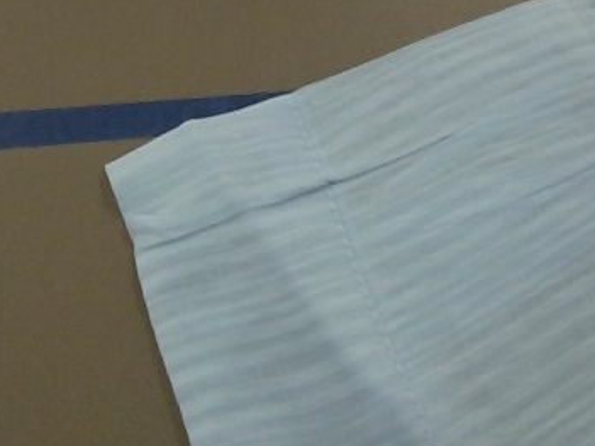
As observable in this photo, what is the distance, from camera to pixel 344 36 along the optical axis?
0.21m

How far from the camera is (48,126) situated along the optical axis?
0.627 feet

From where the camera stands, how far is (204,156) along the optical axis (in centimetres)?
18.8

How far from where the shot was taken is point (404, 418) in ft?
0.56

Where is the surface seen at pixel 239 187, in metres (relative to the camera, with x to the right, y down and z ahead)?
(-0.014, -0.008, 0.186)

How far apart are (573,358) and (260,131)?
0.291 feet

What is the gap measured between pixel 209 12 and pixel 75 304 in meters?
0.08

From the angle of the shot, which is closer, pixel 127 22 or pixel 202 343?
pixel 202 343

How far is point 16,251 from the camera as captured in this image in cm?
18.1

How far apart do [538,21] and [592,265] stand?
68mm

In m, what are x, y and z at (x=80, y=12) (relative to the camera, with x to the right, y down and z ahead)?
(-0.057, -0.055, 0.202)

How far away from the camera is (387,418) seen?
17.0cm

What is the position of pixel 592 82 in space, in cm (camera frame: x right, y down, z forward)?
(7.6, -3.6, 20.3)

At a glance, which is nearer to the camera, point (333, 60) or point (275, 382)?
point (275, 382)

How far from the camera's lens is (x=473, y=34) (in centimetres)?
20.6

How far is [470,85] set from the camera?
20.1cm

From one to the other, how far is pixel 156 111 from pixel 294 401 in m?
0.08

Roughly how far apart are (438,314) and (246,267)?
0.146 ft

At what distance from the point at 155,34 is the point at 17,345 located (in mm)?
84

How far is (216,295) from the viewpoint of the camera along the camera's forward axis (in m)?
0.18
